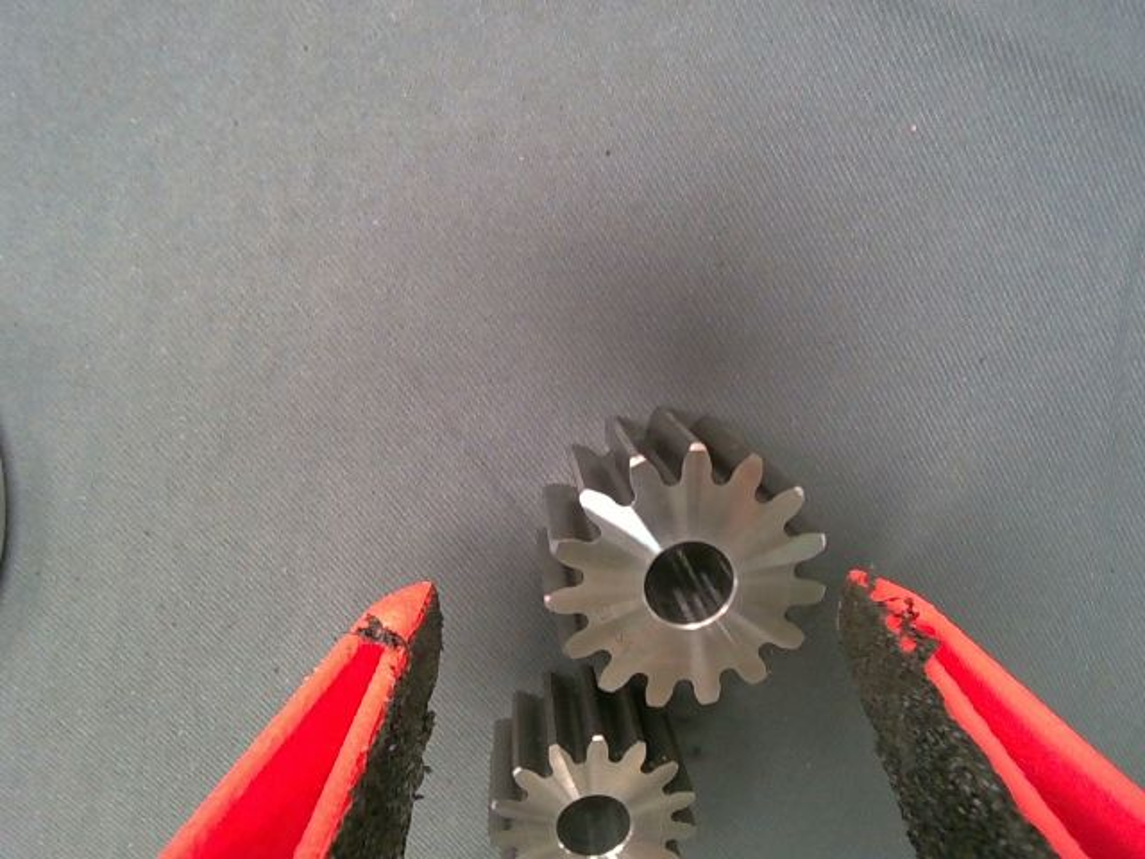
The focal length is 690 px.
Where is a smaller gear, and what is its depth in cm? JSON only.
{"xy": [591, 782], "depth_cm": 13.0}
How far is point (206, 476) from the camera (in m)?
0.13
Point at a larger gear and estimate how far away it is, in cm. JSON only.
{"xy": [673, 580], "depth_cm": 12.4}
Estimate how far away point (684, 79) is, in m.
0.13
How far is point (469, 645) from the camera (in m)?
0.15
